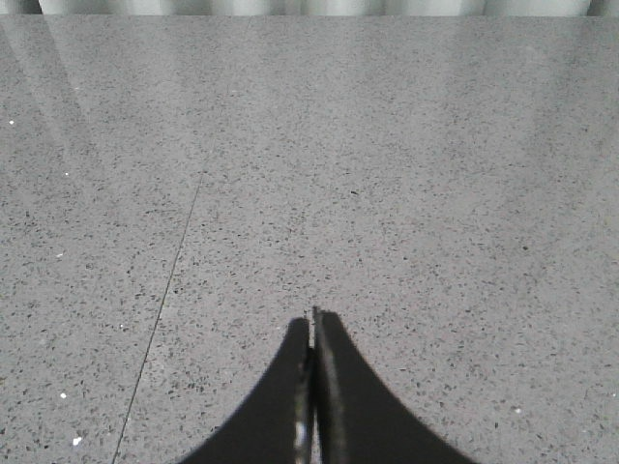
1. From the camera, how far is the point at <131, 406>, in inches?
10 in
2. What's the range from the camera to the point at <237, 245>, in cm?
33 cm
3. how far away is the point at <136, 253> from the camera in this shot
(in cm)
33 cm
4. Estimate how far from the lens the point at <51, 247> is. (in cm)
33 cm
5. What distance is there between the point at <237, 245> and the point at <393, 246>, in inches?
4 in
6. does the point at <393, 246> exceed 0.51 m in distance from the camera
no
